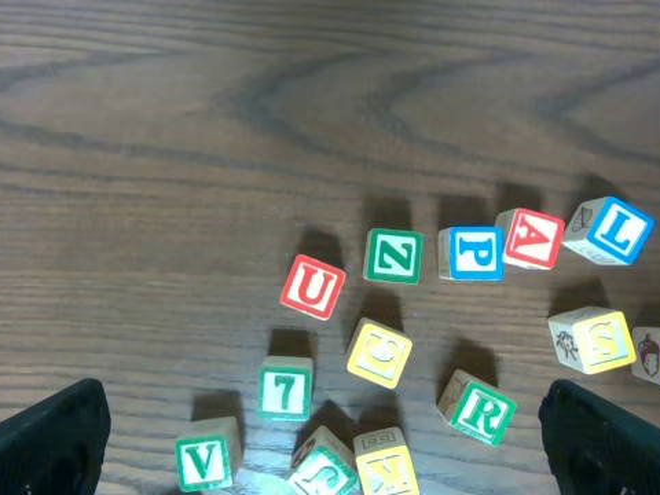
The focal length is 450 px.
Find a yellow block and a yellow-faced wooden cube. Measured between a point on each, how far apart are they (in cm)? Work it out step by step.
Yellow block: at (602, 337), depth: about 25.1 cm
Yellow-faced wooden cube: at (380, 348), depth: about 25.4 cm
Difference across the image: about 12.7 cm
Depth difference = 25.4 - 25.1 = 0.3 cm
Total distance = sqrt(difference across the image^2 + depth difference^2) = sqrt(12.7^2 + 0.3^2) = 12.7 cm
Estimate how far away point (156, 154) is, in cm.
29.2
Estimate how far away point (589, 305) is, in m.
0.28
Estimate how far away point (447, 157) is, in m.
0.29
